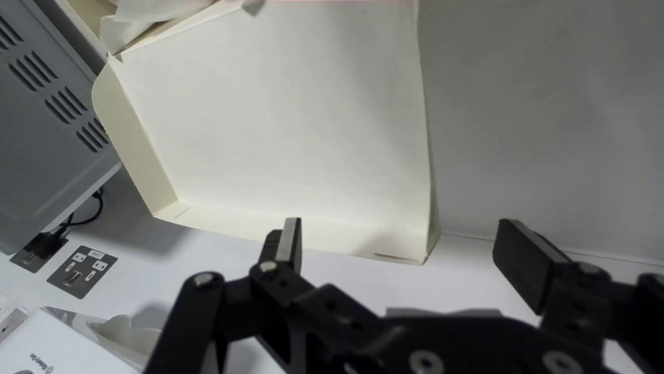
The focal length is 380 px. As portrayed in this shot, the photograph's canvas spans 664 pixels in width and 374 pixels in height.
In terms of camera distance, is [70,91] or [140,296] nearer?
[70,91]

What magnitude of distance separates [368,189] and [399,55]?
8.5cm

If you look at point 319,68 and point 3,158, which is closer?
point 319,68

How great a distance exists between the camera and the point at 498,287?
0.397 metres

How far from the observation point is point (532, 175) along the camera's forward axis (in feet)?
1.195

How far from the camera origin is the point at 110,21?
0.259 meters

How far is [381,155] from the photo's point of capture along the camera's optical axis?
0.213 metres

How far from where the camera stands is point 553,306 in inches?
3.73

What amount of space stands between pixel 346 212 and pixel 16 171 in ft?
1.391

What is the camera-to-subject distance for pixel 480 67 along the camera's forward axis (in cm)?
30.7

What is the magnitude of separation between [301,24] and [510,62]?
0.182 m

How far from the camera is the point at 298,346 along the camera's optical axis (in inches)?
3.91

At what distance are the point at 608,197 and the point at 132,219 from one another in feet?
2.558

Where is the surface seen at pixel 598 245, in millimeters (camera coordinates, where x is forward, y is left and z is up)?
(391, -274, -59)

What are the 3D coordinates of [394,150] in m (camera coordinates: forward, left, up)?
(0.206, -0.034, 0.020)

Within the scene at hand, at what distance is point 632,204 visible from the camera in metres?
0.342

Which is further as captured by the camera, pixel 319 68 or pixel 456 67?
pixel 456 67

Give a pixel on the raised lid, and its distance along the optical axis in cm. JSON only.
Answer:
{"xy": [279, 124], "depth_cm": 24.4}
